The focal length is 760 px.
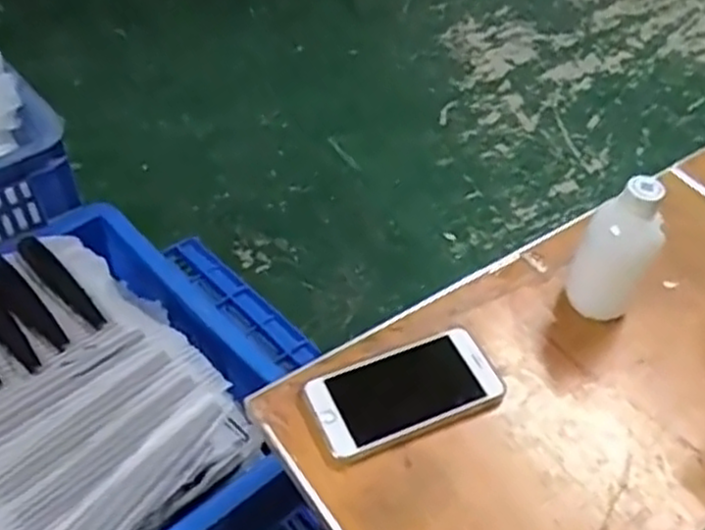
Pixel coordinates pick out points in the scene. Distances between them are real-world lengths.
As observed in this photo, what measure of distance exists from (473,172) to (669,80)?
0.796m

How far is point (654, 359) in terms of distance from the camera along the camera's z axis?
68.6 centimetres

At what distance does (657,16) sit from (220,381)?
7.417 ft

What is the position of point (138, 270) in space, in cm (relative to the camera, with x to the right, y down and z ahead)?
(-23.8, 0.6, 85.4)

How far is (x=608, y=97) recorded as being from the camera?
83.73 inches

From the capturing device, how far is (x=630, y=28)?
2.380 metres

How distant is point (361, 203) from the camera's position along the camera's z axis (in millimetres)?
1732

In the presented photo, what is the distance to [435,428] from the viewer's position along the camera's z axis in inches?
24.21

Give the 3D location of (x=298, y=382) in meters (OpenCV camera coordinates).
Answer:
(-0.045, 0.098, 0.642)

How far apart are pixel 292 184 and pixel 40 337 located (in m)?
1.195

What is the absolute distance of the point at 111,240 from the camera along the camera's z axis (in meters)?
0.845

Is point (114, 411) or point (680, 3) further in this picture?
point (680, 3)

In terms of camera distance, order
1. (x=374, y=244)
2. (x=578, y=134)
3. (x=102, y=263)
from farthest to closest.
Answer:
(x=578, y=134) > (x=374, y=244) > (x=102, y=263)

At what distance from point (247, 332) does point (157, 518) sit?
315 millimetres

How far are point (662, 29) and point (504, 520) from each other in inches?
87.30

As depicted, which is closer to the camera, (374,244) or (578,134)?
(374,244)

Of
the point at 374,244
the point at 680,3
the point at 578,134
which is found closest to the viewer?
the point at 374,244

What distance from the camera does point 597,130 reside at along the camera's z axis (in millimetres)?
2038

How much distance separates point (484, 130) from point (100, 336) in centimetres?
151.3

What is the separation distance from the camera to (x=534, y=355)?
685mm

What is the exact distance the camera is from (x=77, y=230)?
0.885m

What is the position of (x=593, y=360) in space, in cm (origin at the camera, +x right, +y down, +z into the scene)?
(21.8, 8.7, 68.8)

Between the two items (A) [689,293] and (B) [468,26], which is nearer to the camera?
(A) [689,293]
